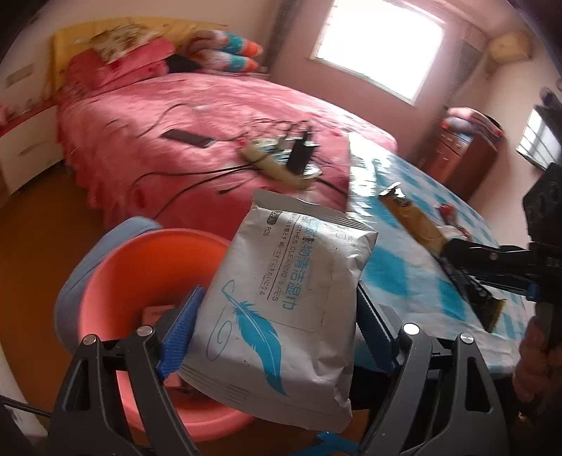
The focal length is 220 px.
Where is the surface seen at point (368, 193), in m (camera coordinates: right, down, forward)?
(0.133, -0.052, 0.293)

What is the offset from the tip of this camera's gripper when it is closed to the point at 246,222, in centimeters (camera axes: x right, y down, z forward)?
(-2.0, -3.9, 0.5)

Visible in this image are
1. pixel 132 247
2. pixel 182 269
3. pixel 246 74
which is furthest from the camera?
pixel 246 74

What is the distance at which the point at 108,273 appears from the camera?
174mm

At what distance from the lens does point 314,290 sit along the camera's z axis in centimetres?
10.0

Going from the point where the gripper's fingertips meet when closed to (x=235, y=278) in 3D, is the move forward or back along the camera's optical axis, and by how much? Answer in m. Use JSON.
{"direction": "back", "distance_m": 0.024}

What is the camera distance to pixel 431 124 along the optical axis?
188.3 cm

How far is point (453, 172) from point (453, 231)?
5.091 feet

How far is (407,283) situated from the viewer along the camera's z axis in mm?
185

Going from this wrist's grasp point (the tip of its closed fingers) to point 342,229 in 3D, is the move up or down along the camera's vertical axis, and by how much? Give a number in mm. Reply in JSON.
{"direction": "up", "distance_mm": 35}

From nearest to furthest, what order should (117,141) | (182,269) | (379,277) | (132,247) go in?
(379,277) → (132,247) → (182,269) → (117,141)

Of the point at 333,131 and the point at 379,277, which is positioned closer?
the point at 379,277

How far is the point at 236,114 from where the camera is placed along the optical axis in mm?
710

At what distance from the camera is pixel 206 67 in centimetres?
136.3

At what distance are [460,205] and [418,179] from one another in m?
0.196

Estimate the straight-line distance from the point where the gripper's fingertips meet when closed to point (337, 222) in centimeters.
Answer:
5.6

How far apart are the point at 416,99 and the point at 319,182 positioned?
2.515 meters

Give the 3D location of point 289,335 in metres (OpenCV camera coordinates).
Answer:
(0.005, 0.046, 0.086)

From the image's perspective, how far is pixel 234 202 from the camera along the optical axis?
346 millimetres

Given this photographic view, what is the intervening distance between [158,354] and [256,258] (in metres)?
0.070

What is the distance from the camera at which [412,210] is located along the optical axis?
0.142m

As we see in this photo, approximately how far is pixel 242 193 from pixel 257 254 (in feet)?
0.839

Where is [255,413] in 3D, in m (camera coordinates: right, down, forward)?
(-0.010, 0.083, 0.070)

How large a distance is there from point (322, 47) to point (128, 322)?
10.590 feet

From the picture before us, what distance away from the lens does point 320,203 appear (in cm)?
41.6

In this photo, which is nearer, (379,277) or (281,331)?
(281,331)

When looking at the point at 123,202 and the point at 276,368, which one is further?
the point at 123,202
